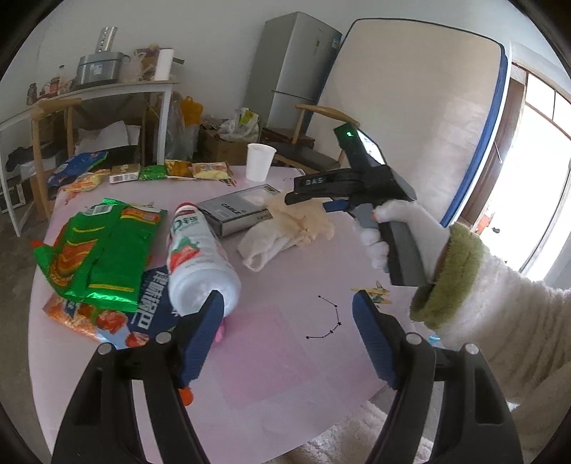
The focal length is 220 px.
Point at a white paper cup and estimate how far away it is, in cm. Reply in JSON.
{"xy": [260, 155], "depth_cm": 47.1}
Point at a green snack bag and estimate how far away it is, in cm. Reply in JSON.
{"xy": [157, 171], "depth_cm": 40.7}
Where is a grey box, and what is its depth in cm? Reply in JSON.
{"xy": [231, 213], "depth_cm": 31.6}
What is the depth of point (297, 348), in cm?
20.1
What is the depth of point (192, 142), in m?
1.511
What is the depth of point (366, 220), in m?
0.234
